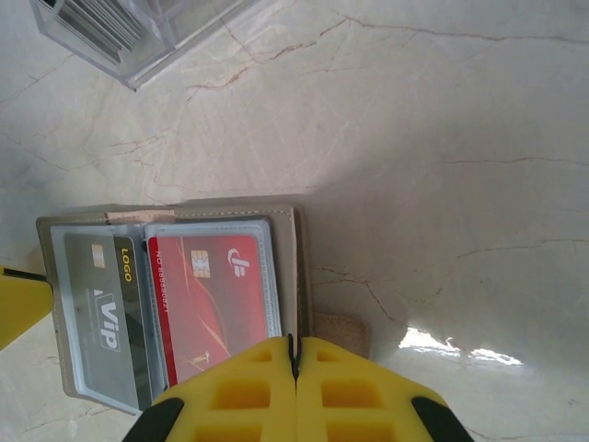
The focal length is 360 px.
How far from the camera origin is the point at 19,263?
223 mm

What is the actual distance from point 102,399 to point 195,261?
109 mm

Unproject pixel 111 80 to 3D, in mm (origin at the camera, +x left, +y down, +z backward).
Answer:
(82, -65, -165)

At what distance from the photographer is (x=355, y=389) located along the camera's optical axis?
70 millimetres

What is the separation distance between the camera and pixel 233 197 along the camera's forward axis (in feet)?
0.473

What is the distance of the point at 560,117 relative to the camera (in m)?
0.094

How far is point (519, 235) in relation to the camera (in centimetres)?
10.3

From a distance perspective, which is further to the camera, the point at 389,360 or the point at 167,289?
the point at 167,289

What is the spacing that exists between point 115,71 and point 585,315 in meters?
0.190

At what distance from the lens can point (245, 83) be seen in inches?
5.30

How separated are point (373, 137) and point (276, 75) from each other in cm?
4.2

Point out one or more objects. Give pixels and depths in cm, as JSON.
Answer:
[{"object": "glossy red plastic card", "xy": [216, 304], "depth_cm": 14.1}]

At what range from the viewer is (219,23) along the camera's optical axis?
13.6 centimetres

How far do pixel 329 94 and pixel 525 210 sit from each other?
0.069m

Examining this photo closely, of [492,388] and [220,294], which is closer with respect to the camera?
[492,388]

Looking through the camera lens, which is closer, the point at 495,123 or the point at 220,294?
the point at 495,123

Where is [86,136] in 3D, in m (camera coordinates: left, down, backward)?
(0.102, -0.043, -0.179)

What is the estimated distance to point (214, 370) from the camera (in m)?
0.072
